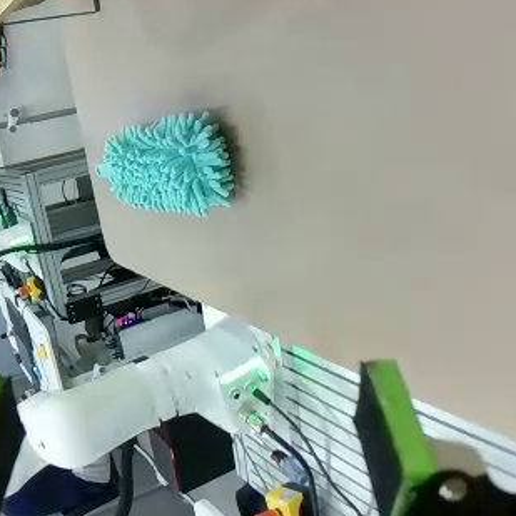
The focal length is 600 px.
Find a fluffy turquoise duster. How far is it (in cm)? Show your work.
Position in the image: (167, 164)
Edge pixels: (165, 117), (165, 211)
Apparent size = 211 − 117 = 94 px
True size ≈ 11.1 cm
Depth = focal length × true size / apparent size = 600 × 11.1 / 94 = 70.9 cm
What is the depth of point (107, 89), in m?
0.885
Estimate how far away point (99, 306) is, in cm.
247.3
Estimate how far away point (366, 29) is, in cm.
41.5
